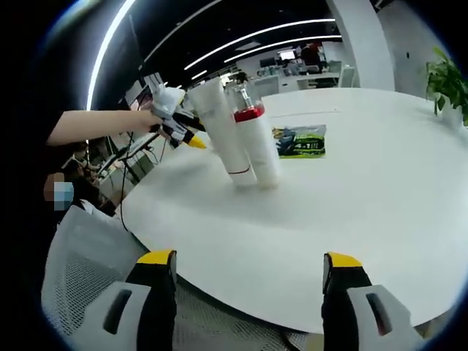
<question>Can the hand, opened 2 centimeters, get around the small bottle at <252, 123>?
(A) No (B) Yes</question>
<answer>(A)</answer>
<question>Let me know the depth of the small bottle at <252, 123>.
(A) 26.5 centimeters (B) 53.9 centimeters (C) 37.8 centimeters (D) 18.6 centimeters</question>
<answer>(D)</answer>
